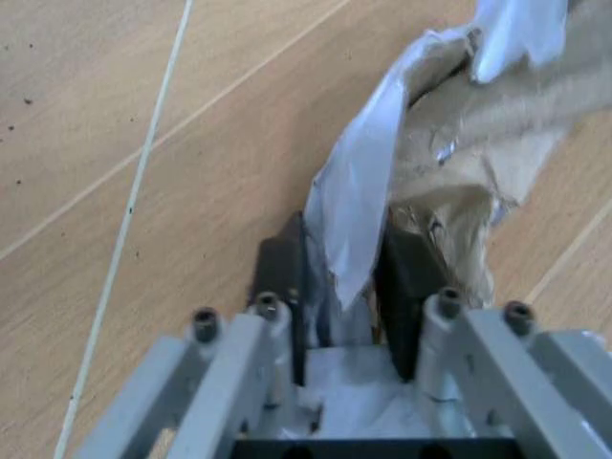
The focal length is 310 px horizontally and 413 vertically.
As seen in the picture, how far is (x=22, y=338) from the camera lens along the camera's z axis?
13.3 centimetres

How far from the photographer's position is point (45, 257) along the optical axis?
142mm

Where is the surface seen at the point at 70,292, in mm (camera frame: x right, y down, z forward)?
(-106, 21, 138)

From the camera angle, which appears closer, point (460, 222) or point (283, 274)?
point (283, 274)

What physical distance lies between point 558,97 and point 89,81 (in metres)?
0.238

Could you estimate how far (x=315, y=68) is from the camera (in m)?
0.164

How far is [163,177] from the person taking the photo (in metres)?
0.151

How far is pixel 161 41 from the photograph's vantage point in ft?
0.561

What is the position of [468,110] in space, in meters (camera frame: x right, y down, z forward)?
(0.073, -0.040, 0.136)

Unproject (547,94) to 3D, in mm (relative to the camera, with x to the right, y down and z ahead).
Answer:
(113, -48, 142)

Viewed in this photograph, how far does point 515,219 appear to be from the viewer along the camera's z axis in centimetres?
14.1

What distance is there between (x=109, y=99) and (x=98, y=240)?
2.33 inches

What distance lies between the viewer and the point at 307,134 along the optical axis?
0.155 metres

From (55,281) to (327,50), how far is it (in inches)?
6.23

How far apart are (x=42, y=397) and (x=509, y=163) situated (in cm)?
21.7

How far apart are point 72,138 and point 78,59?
3.8 cm

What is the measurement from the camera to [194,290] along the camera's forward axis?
0.137m

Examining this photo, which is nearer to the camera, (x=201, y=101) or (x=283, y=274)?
(x=283, y=274)

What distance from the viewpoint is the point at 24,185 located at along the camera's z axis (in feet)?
0.496

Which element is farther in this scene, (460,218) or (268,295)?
(460,218)

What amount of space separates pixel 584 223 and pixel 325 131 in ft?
0.407
